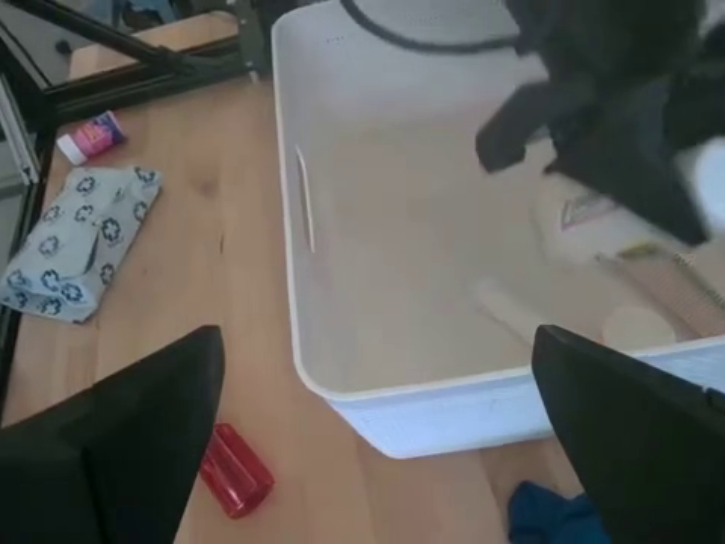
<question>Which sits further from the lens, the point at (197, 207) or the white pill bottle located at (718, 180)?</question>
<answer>point at (197, 207)</answer>
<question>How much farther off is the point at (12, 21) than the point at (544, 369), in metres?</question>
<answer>0.514</answer>
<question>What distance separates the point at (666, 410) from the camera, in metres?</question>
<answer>0.073</answer>
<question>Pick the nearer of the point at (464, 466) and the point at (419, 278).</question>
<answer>point at (464, 466)</answer>
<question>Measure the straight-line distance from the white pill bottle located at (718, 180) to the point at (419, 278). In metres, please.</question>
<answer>0.257</answer>
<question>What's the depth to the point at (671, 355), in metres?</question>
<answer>0.200</answer>
